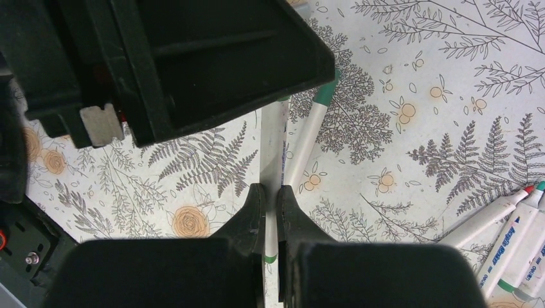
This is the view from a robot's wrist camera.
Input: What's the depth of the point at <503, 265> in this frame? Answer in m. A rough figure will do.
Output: ~0.21 meters.
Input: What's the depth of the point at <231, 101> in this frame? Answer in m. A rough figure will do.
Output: ~0.10 meters.
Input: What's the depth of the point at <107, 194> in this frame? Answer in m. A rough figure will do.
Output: ~0.30 meters.
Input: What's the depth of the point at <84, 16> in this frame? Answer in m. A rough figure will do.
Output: ~0.06 meters.
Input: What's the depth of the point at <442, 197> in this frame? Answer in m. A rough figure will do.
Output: ~0.23 meters.
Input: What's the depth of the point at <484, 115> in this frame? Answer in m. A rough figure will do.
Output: ~0.21 meters.
